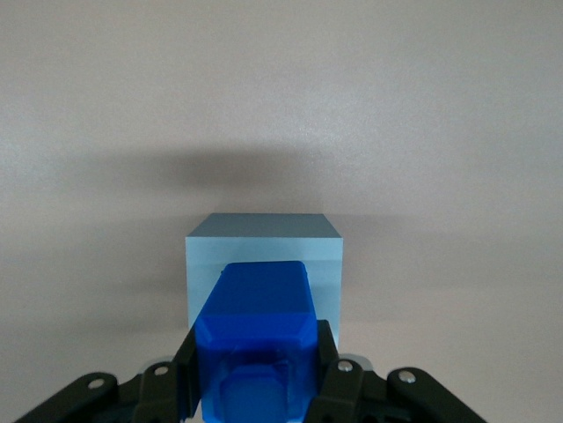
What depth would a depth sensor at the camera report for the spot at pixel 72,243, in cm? about 27.2 cm
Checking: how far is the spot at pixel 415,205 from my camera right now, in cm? about 27.7 cm
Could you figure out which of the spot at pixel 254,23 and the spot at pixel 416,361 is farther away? the spot at pixel 416,361
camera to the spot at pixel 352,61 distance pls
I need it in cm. about 25.8 cm
